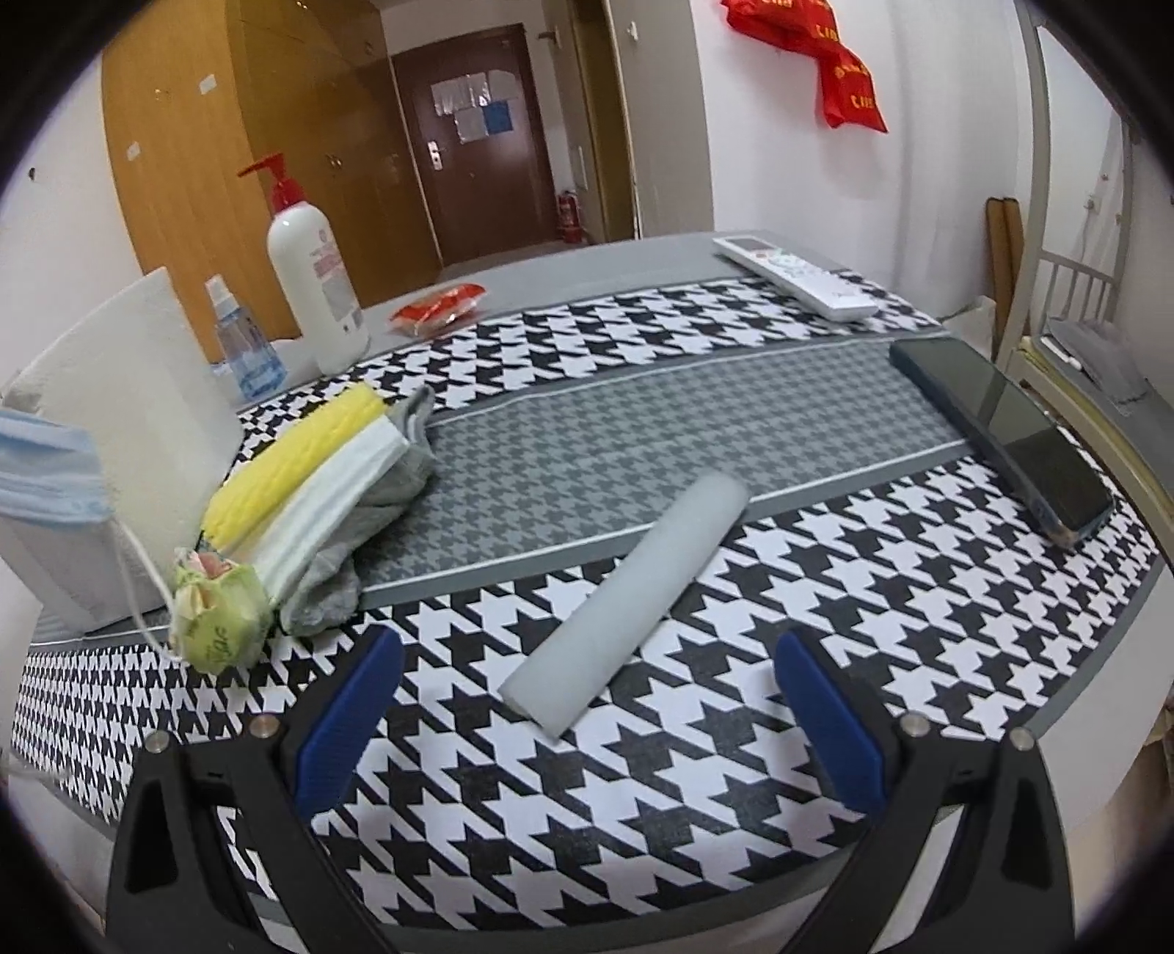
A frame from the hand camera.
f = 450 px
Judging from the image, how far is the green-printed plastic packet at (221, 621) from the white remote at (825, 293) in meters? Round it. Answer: 0.38 m
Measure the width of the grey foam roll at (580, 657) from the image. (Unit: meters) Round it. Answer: 0.02 m
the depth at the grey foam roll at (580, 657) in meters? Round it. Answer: 0.12 m
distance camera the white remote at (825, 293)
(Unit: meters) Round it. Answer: 0.26 m
